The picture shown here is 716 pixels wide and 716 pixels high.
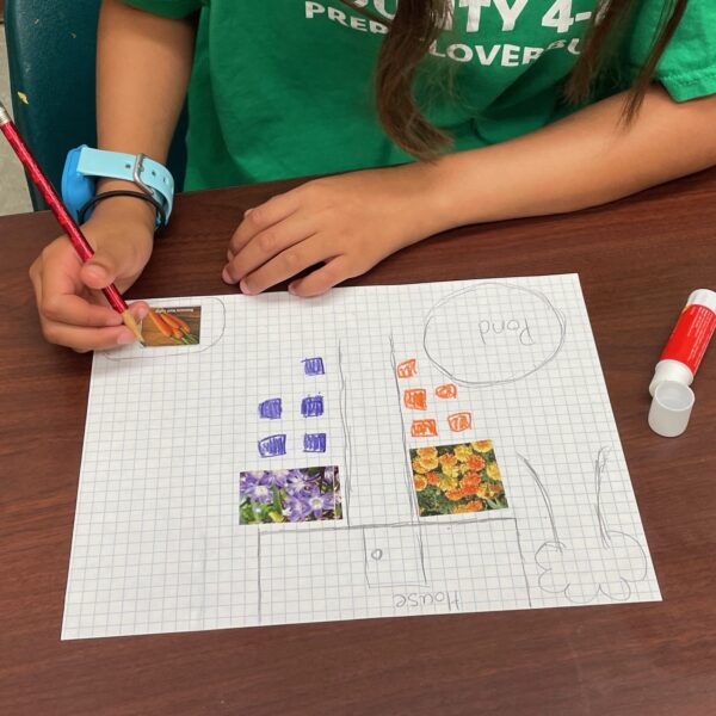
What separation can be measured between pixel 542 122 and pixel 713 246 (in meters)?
0.28

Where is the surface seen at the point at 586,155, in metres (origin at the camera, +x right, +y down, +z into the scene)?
(0.20, -0.17, 0.67)

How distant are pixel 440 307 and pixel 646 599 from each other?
254mm

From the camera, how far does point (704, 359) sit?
562 millimetres

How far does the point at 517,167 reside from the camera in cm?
67

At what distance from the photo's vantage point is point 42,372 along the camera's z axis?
576 mm

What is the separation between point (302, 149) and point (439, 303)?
318 millimetres

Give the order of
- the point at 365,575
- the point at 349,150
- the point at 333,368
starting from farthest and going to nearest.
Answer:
1. the point at 349,150
2. the point at 333,368
3. the point at 365,575

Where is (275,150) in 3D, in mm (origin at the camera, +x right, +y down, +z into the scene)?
(-89, -223, 839)

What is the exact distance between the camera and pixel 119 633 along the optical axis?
0.46 metres

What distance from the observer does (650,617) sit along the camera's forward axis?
17.8 inches

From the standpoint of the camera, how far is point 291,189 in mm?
681

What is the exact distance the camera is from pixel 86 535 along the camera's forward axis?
494 mm

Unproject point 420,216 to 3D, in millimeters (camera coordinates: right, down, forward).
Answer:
(51, -116, 637)

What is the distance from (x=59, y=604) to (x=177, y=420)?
0.14m

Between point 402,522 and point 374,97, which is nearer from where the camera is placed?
point 402,522

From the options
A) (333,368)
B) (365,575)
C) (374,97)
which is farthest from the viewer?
(374,97)

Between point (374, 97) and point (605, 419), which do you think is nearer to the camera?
point (605, 419)

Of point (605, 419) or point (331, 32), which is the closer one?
point (605, 419)

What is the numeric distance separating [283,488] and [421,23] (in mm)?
362

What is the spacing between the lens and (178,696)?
1.42ft

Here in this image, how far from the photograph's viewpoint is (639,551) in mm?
477

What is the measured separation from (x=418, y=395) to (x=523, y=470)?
9 centimetres
